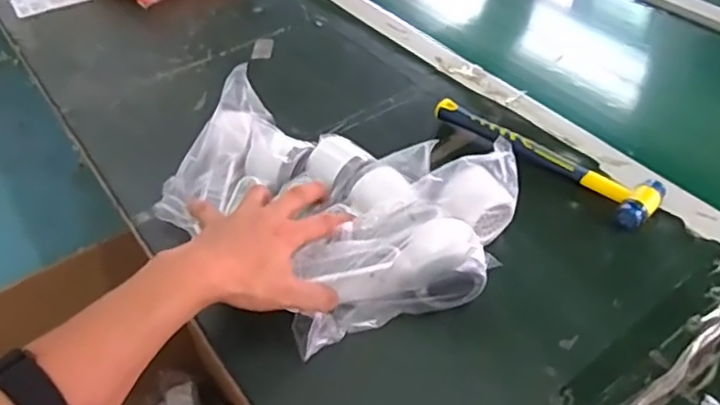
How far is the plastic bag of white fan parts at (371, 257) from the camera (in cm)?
54.3
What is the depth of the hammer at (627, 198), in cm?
62.8
